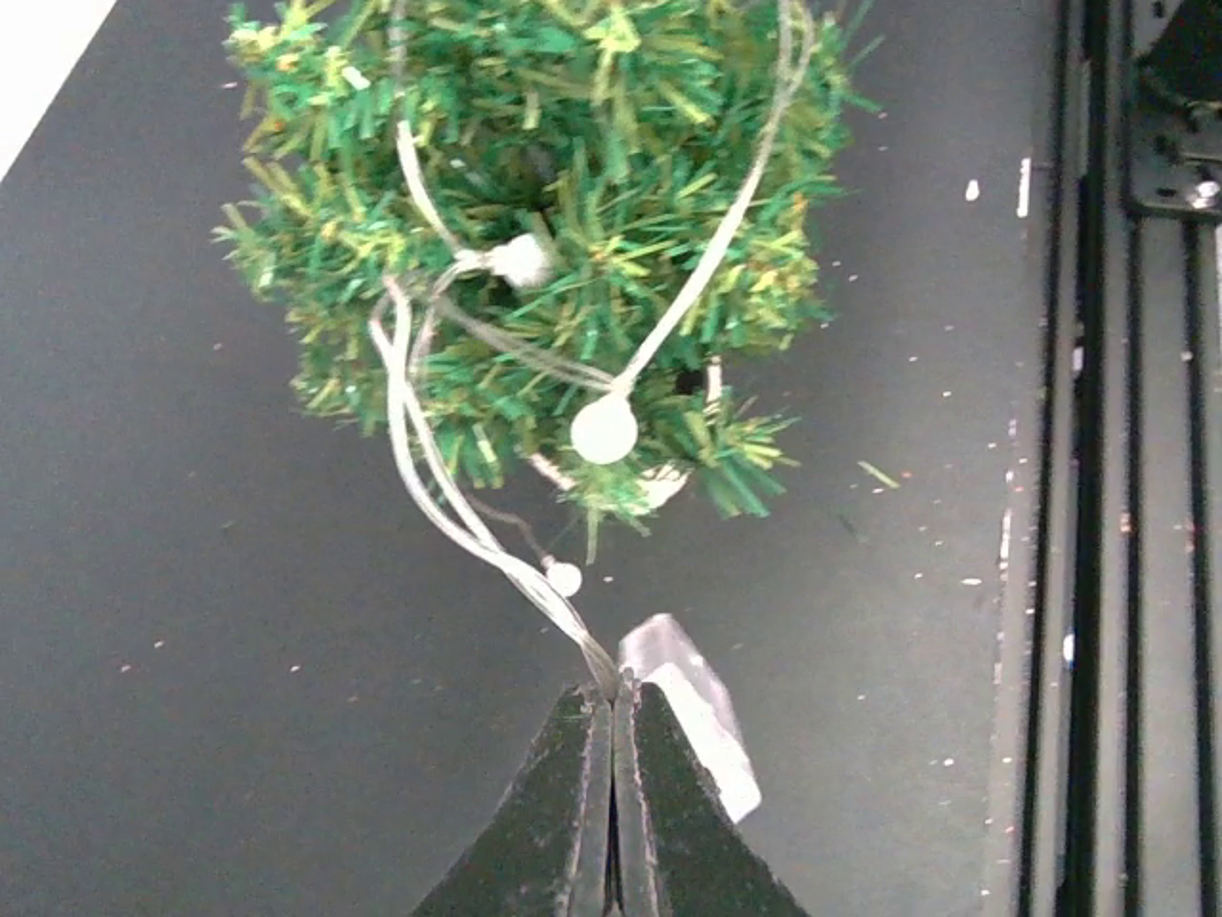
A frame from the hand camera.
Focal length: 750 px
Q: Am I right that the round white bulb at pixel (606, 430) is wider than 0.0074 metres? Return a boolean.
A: true
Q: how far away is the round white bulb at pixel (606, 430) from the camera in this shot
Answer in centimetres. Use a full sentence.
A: From the viewpoint of this photo, the round white bulb at pixel (606, 430) is 19.1 centimetres away.
